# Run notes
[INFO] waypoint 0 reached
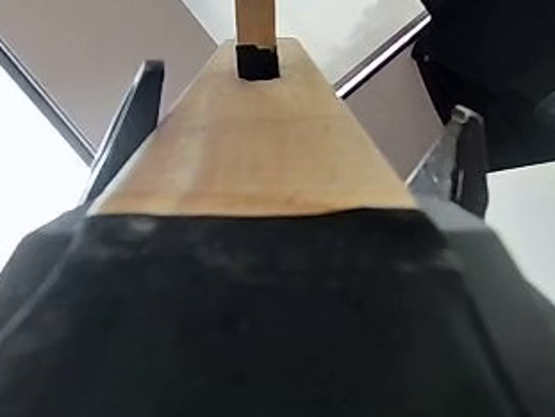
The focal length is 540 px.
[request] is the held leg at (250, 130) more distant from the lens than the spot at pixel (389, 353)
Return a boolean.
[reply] True
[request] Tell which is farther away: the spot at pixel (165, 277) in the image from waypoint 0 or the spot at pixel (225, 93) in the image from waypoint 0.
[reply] The spot at pixel (225, 93) in the image from waypoint 0 is farther.
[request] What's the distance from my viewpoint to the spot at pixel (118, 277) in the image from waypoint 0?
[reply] The spot at pixel (118, 277) in the image from waypoint 0 sits about 2.7 inches away.
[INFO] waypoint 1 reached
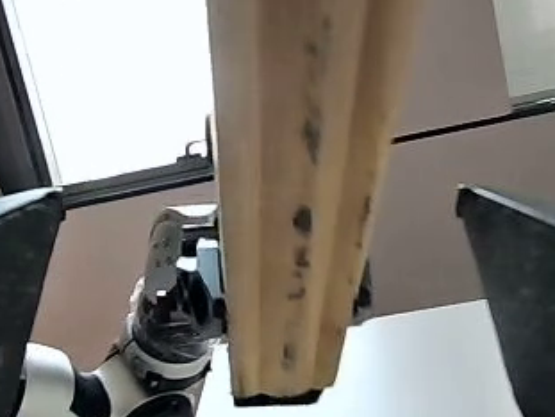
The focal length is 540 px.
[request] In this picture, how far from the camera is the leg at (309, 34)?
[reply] That's 3.0 inches.
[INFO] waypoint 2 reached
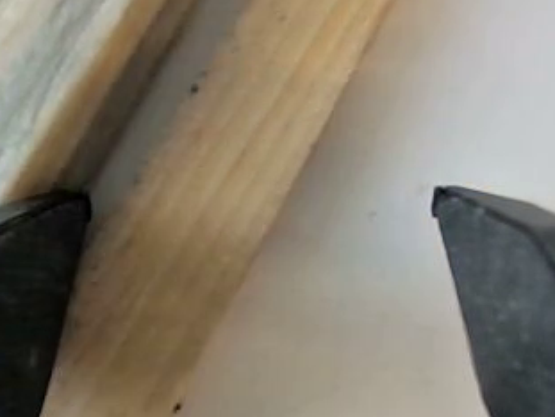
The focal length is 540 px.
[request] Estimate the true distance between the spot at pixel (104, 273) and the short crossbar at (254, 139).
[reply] My estimate is 1.4 inches.
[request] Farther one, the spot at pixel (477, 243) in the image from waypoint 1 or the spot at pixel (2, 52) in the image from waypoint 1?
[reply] That would be the spot at pixel (2, 52) in the image from waypoint 1.
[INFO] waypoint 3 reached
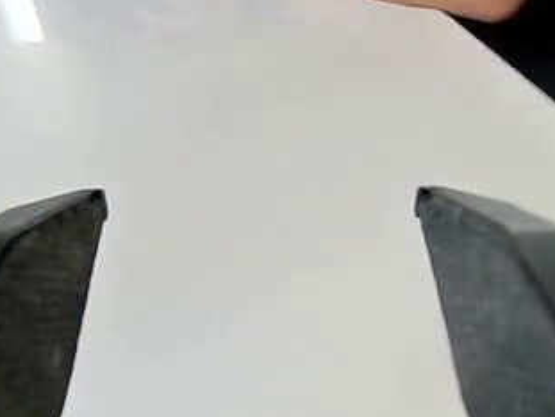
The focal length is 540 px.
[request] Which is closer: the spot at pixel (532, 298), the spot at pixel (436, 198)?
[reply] The spot at pixel (532, 298), I think.
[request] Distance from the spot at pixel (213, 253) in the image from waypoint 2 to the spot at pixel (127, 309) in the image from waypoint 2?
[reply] They're about 0.6 inches apart.
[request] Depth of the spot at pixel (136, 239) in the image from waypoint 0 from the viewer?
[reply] That's 2.9 inches.
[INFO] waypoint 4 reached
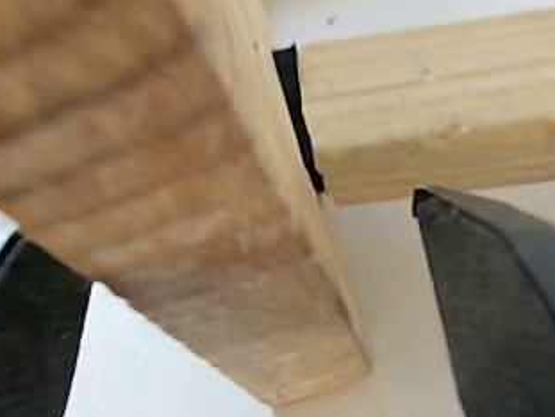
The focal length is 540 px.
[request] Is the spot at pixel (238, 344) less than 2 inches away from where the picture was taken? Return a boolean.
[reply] False
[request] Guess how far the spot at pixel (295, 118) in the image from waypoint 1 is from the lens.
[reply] Its depth is about 3.4 inches.
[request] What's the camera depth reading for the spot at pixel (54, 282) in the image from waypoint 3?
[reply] 3.3 inches.
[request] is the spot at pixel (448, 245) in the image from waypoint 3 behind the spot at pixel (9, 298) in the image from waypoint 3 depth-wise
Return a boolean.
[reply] True
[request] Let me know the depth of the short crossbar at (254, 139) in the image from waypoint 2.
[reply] 3.8 inches, roughly.
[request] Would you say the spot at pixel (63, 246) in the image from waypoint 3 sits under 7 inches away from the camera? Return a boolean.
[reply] True
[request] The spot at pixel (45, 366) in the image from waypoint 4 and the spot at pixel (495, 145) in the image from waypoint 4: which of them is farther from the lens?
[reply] That's the spot at pixel (495, 145) in the image from waypoint 4.
